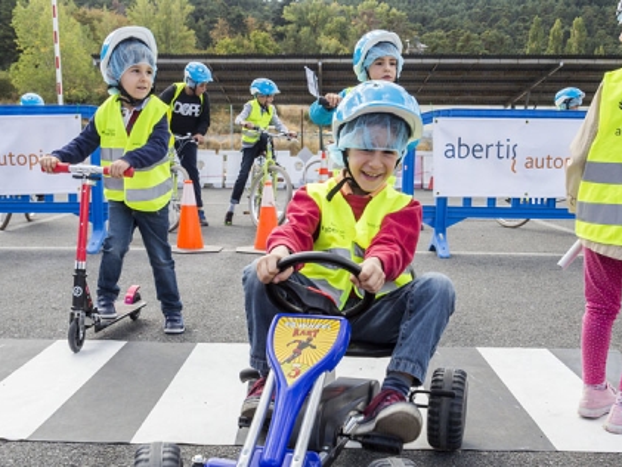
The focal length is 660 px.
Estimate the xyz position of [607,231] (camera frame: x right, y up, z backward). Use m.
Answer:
(1.22, 0.01, -2.71)

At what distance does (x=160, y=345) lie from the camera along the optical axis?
12.8ft

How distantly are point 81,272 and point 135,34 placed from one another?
1.48 meters

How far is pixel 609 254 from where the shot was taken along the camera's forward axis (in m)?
2.71

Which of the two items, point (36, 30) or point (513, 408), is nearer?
point (513, 408)

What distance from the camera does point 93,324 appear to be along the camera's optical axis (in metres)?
3.98

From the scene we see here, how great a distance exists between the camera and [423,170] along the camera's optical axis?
743 inches

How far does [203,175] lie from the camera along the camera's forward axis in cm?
1917

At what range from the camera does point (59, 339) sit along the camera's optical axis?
13.1 feet

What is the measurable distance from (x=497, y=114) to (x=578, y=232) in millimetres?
4715

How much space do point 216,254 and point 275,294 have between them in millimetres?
4901

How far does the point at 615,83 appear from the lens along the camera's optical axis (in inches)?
107

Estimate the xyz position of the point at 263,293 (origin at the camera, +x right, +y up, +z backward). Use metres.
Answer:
(-0.17, -0.21, -2.33)

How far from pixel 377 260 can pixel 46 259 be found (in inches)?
209

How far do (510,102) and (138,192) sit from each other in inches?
835

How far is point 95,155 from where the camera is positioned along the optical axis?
740cm

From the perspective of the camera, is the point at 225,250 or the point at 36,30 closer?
the point at 225,250

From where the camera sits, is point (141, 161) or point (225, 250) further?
point (225, 250)

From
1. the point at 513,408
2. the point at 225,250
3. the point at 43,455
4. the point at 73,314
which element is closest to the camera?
the point at 43,455

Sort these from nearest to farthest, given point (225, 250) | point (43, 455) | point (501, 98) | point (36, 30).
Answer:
point (43, 455), point (225, 250), point (501, 98), point (36, 30)

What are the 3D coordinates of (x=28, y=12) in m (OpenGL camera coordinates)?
(-30.21, 23.64, -70.79)

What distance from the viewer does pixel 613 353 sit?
149 inches

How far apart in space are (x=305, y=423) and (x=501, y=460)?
1.03 meters
